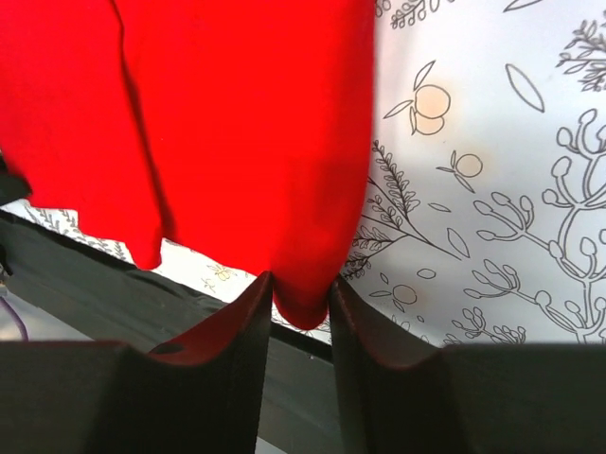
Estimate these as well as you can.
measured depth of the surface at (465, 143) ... 100 mm
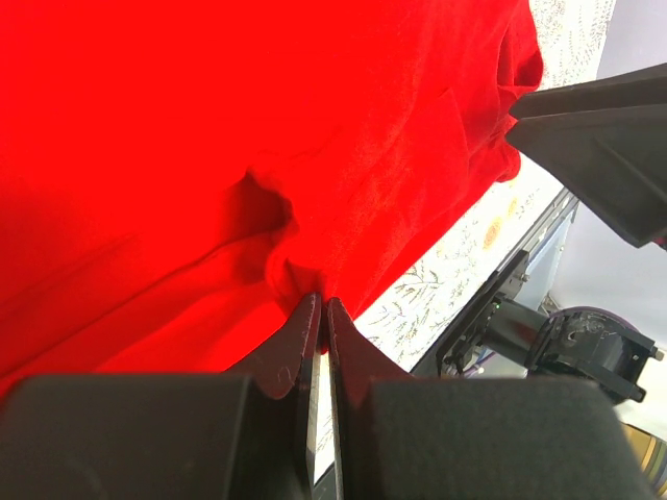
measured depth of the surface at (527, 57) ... 272 mm
